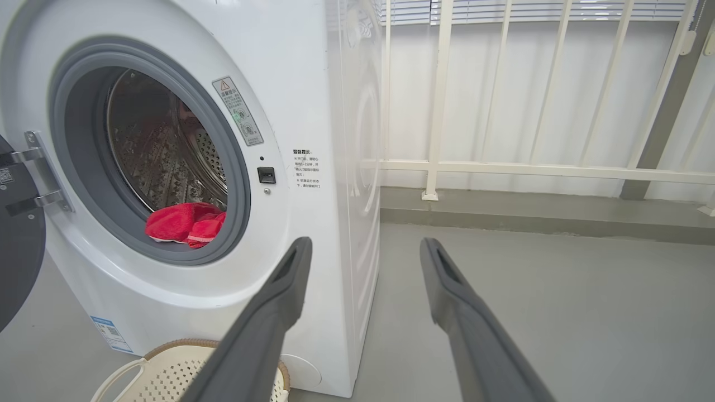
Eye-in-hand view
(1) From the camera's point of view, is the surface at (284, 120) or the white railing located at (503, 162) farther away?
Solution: The white railing located at (503, 162).
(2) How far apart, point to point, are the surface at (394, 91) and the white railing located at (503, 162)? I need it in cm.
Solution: 58.8 centimeters.
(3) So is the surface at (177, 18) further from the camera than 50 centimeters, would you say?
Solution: Nope.
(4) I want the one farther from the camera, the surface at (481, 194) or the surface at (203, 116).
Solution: The surface at (481, 194).
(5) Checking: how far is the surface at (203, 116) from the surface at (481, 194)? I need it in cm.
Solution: 128.5 centimeters.
